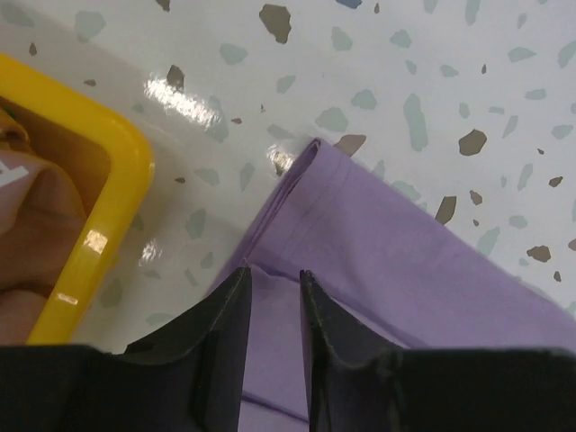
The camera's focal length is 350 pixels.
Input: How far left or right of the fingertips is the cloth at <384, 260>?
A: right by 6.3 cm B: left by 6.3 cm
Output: A
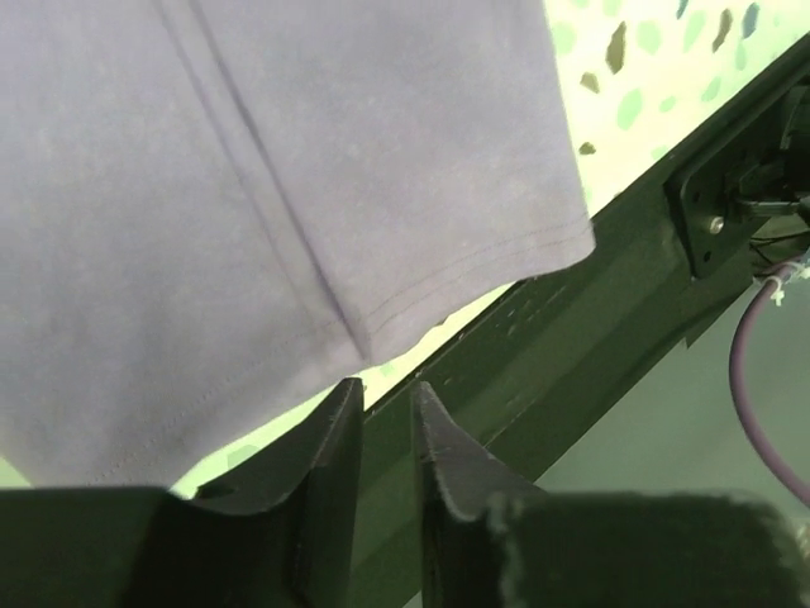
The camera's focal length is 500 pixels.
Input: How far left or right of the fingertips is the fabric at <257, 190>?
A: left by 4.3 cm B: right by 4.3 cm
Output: A
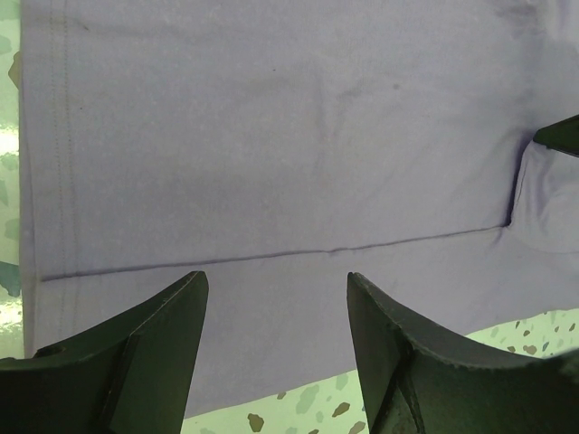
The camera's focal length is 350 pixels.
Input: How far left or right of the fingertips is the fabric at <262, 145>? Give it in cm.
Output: Left by 1.4 cm.
